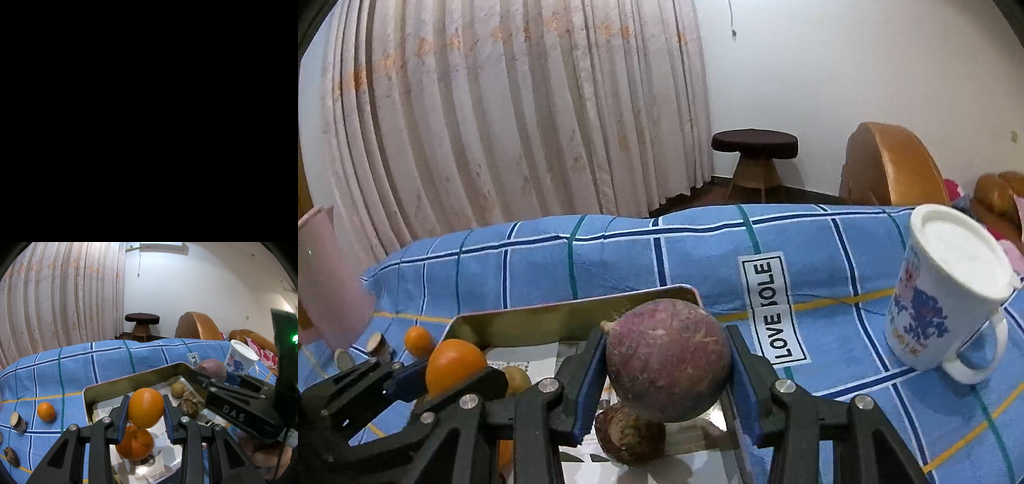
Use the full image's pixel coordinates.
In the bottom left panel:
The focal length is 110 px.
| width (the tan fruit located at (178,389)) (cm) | 2.5 |
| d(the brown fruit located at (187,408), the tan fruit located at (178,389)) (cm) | 4.7 |
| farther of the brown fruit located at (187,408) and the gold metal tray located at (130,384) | gold metal tray |
